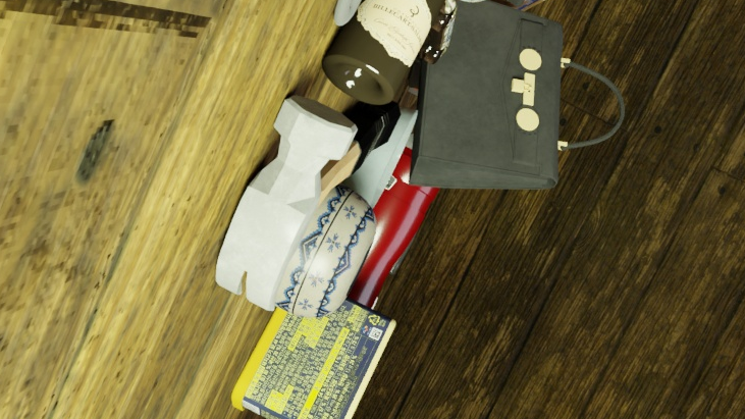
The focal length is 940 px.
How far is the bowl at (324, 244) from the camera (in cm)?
73.4
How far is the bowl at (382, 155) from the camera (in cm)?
85.0
